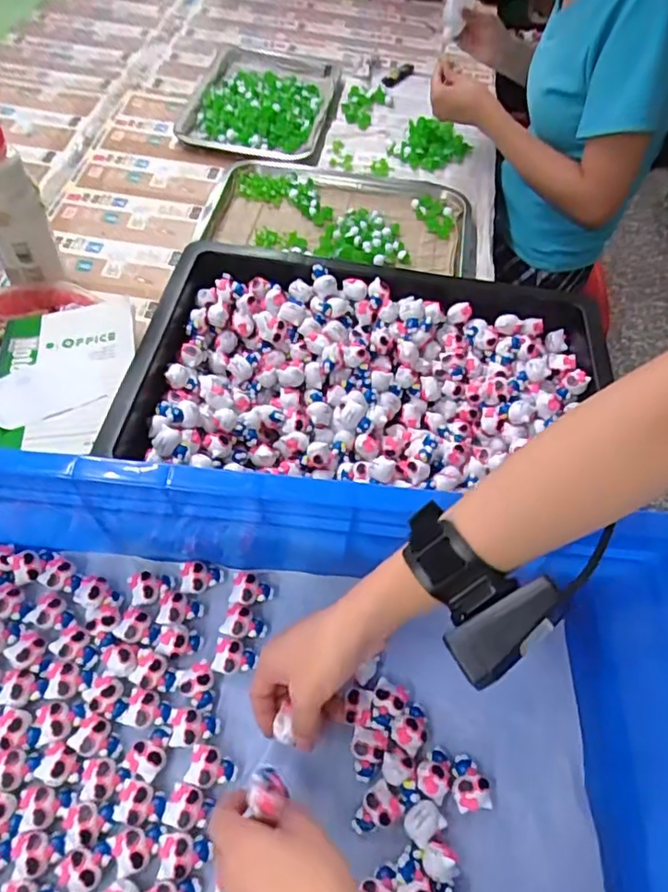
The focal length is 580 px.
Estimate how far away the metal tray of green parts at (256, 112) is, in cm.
95.4
